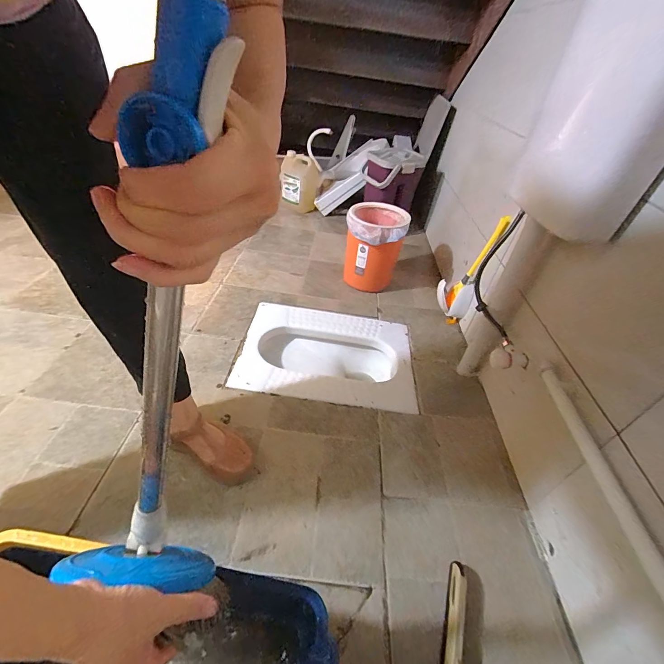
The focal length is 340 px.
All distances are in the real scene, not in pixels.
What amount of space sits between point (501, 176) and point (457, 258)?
325 millimetres

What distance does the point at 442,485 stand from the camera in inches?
30.82

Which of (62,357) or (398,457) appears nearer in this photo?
(398,457)

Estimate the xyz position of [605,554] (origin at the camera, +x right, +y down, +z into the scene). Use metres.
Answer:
(0.427, 0.347, 0.533)

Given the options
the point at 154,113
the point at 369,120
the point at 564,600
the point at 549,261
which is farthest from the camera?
the point at 369,120

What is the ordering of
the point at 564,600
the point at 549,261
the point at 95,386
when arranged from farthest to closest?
the point at 95,386, the point at 549,261, the point at 564,600

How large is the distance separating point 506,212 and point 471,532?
0.868 metres

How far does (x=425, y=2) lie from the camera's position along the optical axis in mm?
1439

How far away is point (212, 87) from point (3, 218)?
6.349 ft

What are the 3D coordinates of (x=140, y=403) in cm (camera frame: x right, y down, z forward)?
(-48.9, 18.3, 87.2)

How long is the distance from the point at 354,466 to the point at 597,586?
456mm

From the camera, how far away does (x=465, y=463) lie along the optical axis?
82.9 cm

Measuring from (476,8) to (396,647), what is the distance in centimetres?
198.8

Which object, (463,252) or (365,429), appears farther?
(463,252)

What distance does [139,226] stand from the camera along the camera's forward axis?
171mm

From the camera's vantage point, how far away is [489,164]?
1.219 meters

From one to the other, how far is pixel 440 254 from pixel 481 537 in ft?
3.794

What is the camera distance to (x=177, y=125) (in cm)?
15.7

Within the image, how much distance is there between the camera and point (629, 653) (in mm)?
472

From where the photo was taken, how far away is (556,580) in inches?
25.23

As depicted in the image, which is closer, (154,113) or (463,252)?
(154,113)

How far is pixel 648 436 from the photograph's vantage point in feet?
3.374

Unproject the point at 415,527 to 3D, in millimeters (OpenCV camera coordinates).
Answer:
(171, 400, 700)
